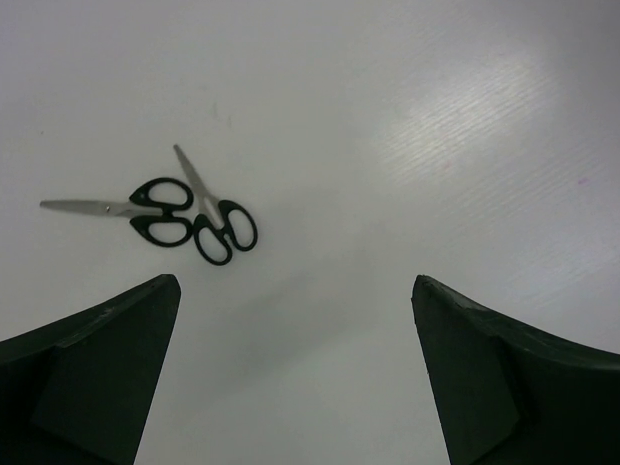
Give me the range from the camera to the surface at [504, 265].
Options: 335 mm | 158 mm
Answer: 335 mm
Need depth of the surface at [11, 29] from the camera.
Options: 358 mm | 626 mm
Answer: 358 mm
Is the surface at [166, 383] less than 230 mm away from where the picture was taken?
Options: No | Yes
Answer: No
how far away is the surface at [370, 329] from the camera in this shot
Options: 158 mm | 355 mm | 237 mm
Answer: 355 mm
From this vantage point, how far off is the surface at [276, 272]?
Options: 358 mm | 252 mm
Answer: 358 mm
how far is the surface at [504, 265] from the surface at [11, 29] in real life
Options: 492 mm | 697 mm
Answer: 492 mm
